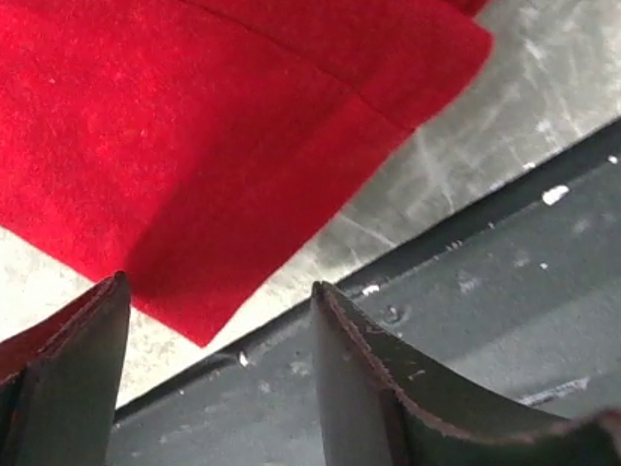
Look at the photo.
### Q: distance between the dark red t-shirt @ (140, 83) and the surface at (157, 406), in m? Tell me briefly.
The distance from the dark red t-shirt @ (140, 83) to the surface at (157, 406) is 0.134 meters.

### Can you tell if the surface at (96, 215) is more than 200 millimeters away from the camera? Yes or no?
no

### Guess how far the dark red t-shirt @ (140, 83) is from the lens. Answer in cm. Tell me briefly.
The dark red t-shirt @ (140, 83) appears at a camera distance of 12.3 centimeters.

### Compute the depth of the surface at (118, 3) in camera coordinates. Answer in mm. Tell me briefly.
Along the camera's viewing axis, the surface at (118, 3) is 110 millimeters out.

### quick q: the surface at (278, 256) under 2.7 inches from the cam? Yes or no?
no

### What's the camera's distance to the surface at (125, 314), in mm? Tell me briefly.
Relative to the camera, the surface at (125, 314) sits at a depth of 142 millimeters.

